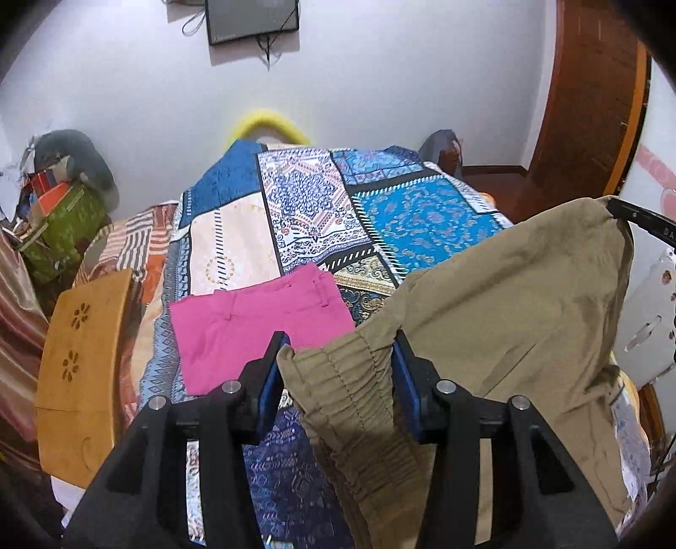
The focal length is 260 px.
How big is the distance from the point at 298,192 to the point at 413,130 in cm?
124.1

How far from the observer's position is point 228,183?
0.50 meters

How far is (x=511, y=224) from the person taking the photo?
43.7 centimetres

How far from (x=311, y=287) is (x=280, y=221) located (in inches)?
6.35

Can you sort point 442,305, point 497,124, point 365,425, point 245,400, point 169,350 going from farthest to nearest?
1. point 497,124
2. point 169,350
3. point 442,305
4. point 365,425
5. point 245,400

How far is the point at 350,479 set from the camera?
0.09m

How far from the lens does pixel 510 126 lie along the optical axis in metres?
1.47

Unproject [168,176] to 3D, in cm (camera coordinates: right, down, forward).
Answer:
(-91.1, -51.2, 110.0)

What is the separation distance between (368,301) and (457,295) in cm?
22.2

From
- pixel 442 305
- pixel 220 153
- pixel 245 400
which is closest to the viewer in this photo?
pixel 245 400

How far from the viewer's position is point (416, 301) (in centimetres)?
13.5

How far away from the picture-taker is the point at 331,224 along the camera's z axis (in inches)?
18.94

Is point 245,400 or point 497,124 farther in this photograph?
point 497,124

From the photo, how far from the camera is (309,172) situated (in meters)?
0.53

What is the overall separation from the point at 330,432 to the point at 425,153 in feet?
5.21

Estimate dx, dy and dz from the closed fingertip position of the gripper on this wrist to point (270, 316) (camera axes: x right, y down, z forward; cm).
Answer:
(-10.1, 3.0, 23.8)

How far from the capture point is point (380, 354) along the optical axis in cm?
11.0

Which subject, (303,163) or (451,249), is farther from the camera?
(303,163)

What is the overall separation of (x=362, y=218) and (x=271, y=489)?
1.506 ft

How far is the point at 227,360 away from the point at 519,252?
1.178ft

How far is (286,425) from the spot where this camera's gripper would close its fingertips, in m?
0.21

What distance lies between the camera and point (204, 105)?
0.93 m

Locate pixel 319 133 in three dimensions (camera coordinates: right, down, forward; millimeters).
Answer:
(-107, -737, 1240)

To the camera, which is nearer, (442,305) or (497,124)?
(442,305)

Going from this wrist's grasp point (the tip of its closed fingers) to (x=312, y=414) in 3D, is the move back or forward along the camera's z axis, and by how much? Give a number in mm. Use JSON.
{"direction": "back", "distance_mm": 37}

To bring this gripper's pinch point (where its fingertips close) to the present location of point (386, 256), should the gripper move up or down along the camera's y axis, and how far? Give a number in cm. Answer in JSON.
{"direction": "up", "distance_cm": 5.8}

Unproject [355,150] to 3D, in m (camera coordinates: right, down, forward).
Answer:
(0.041, -0.303, 0.595)
